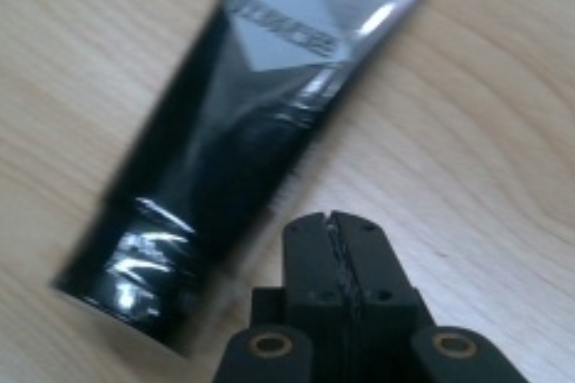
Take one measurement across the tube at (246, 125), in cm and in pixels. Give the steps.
Physical size ≈ 3.8 cm
Endpoints: (176, 76), (297, 161)
Size in the image = √((297 − 176)² + (161 − 76)²) = 148 px
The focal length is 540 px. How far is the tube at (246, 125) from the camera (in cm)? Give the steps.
Depth = focal length × physical size / size in the image = 540 × 3.8 / 148 = 13.9 cm
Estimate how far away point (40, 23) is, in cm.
17.5
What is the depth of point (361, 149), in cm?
16.0
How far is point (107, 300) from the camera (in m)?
0.12
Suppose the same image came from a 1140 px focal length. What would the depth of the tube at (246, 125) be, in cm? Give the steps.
Depth = focal length × physical size / size in the image = 1140 × 3.8 / 148 = 29.3 cm
